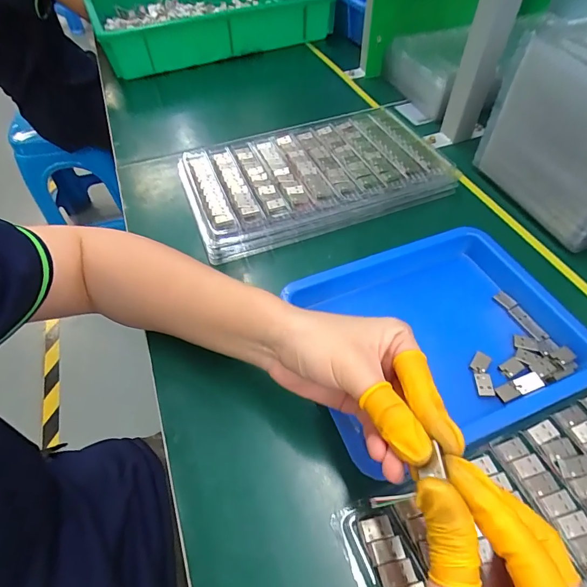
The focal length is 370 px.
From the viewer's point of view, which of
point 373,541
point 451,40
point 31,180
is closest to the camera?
point 373,541

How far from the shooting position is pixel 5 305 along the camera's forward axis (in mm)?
245

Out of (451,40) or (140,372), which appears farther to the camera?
(140,372)

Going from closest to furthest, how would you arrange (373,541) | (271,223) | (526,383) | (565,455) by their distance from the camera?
1. (373,541)
2. (565,455)
3. (526,383)
4. (271,223)

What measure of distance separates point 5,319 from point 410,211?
15.36 inches

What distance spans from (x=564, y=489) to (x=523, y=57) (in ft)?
1.234

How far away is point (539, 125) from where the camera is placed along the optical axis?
63.6 centimetres

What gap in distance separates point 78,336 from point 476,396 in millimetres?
1295

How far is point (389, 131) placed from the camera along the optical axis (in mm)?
480

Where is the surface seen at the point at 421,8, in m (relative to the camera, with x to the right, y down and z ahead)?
(0.208, -0.465, 0.609)

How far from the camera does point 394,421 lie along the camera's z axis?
0.589 feet

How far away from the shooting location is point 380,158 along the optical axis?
0.446 metres

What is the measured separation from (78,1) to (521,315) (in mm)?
997

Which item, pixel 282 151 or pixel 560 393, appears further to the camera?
pixel 282 151

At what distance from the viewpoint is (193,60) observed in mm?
755

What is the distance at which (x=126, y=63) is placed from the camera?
0.652 metres

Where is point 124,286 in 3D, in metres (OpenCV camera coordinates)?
(-0.136, -0.005, 0.299)

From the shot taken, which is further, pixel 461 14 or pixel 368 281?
pixel 461 14

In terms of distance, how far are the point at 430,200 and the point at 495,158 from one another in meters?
0.362

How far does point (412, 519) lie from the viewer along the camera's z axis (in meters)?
0.237

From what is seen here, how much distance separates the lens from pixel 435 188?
0.429m

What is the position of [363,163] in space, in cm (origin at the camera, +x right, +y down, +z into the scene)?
(8.2, -15.2, 43.6)

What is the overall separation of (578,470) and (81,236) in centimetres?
41.2
